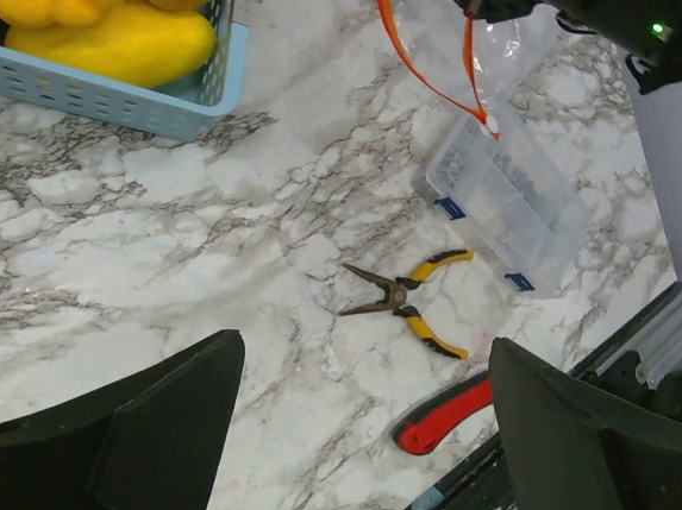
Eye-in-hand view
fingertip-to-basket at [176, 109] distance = 221 millimeters
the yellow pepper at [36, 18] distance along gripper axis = 174 millimeters
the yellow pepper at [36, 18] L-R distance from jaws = 168 millimeters to the left
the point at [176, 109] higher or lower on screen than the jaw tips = higher
